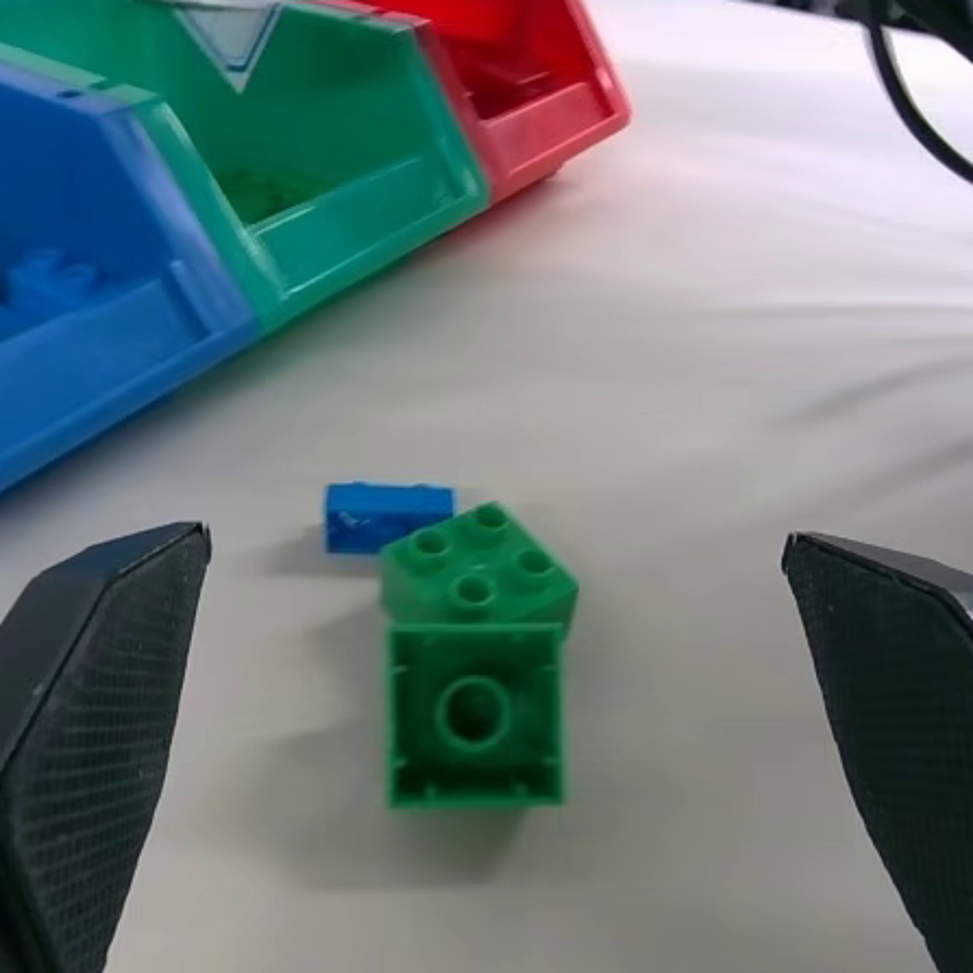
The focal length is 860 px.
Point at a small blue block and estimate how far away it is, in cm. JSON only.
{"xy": [368, 516], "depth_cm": 20.8}
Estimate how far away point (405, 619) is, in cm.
19.1
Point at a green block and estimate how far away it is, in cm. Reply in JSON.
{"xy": [475, 686], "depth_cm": 15.5}
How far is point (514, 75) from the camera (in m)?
0.368
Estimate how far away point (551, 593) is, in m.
0.184
